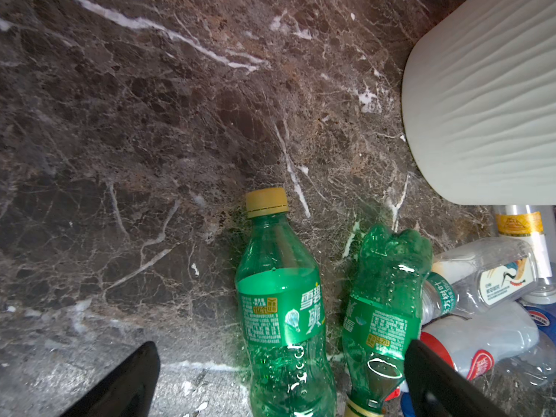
Query: If the yellow label at pixel (x=523, y=224) were moved halfway toward the green bottle at pixel (x=292, y=391), would it then be right of the green bottle at pixel (x=292, y=391) in the camera's view? Return JSON.
Result: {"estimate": "yes"}
Query: If the camera pans left, will the yellow label at pixel (x=523, y=224) drift toward the middle of the frame? Return JSON.
Result: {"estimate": "no"}
Query: A laser rangefinder at the camera fires one pulse that strikes both the green bottle at pixel (x=292, y=391) and the blue label at pixel (x=550, y=326). Does the reflection off the green bottle at pixel (x=292, y=391) come back later? Return JSON.
Result: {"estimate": "no"}
Query: Seen from the reverse side of a transparent slide of this photo, which side of the green bottle at pixel (x=292, y=391) is the blue label at pixel (x=550, y=326) on: left or right? Return JSON.
Result: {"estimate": "left"}
Query: Is the gripper's right side, from the camera's view, the side facing the blue label at pixel (x=550, y=326)? Return JSON.
Result: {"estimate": "yes"}
Query: Counting pixel rows from the top of the image, which of the blue label at pixel (x=550, y=326) or the yellow label at pixel (x=523, y=224) has the higher row index? Return JSON.
Result: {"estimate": "the blue label"}
